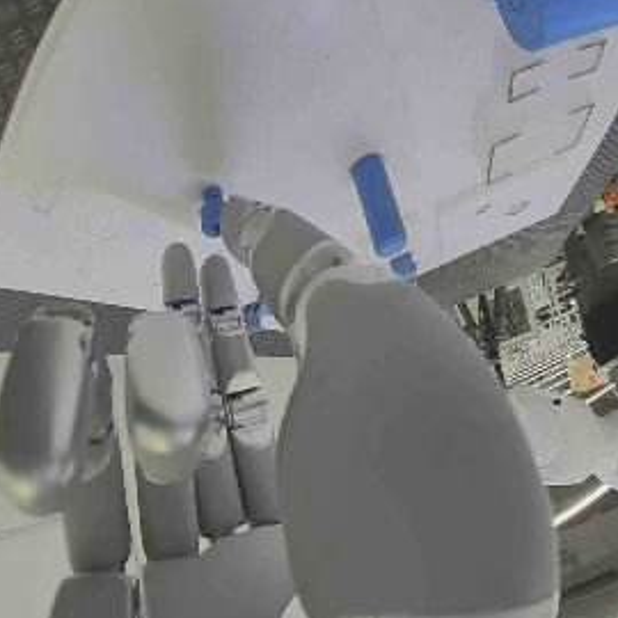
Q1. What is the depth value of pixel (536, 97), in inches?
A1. ~4.5 inches

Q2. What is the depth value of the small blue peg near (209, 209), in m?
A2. ~0.129 metres

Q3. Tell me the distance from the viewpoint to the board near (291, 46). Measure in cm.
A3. ~9.0 centimetres

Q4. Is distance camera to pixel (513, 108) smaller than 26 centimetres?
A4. yes

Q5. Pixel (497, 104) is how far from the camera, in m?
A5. ~0.124 metres

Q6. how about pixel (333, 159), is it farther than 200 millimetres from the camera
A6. no

